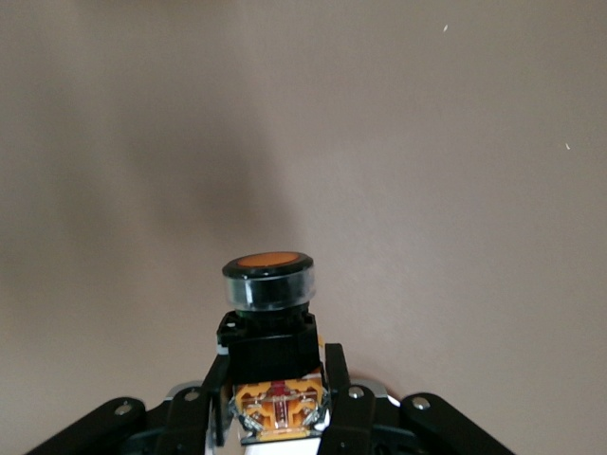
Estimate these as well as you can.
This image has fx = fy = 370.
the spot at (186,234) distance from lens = 35.9 centimeters
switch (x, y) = (269,305)
